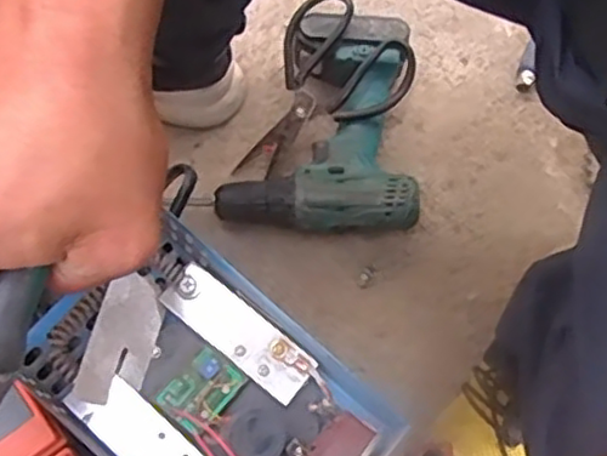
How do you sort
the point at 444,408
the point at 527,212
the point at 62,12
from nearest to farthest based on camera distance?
1. the point at 62,12
2. the point at 444,408
3. the point at 527,212

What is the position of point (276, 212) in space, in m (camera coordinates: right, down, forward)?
(-0.024, -0.013, 0.673)

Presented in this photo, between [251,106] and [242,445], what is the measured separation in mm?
454

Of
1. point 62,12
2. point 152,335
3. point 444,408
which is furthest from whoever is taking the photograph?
point 444,408

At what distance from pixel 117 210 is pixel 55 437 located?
0.143 meters

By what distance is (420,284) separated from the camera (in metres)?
0.688

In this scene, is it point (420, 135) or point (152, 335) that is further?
point (420, 135)

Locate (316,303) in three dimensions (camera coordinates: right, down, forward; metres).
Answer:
(0.011, 0.066, 0.679)

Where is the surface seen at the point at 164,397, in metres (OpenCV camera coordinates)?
(-0.060, 0.073, 0.332)

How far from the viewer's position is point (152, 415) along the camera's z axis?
33.1 cm

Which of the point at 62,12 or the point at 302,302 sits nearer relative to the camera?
the point at 62,12

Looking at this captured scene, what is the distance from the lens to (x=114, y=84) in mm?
244

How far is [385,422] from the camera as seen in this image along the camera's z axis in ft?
1.076

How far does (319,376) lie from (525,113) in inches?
19.38

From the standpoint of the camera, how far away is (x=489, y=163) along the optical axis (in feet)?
2.399

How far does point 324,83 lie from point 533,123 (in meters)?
0.209

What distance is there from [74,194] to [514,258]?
52.1 cm

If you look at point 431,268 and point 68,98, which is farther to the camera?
point 431,268

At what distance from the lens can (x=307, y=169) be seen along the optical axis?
0.681 m

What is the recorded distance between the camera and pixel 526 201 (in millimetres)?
716

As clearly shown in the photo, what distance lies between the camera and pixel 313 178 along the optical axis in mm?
673

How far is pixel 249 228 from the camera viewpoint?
2.282ft

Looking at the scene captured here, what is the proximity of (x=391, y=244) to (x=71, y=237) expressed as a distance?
0.481 metres
